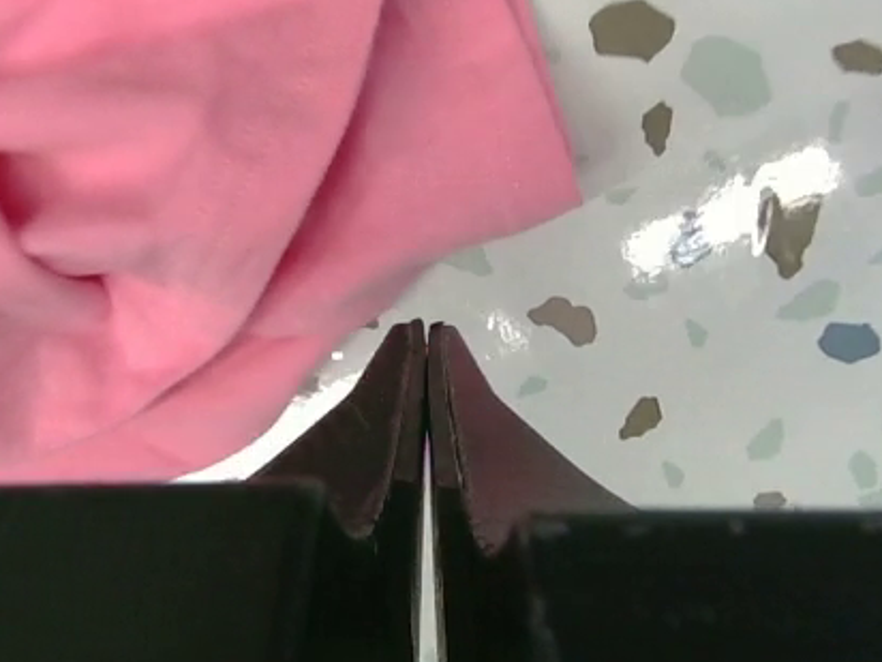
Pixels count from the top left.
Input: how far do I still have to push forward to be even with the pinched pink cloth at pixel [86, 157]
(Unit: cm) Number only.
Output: 7.5
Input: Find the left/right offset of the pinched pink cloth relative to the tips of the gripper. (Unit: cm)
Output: left: 8.9
